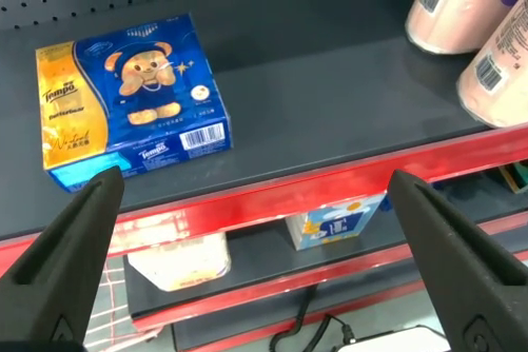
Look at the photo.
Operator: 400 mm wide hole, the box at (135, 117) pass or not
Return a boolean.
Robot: true
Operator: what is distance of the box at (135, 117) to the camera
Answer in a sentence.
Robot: I'd say 294 mm.
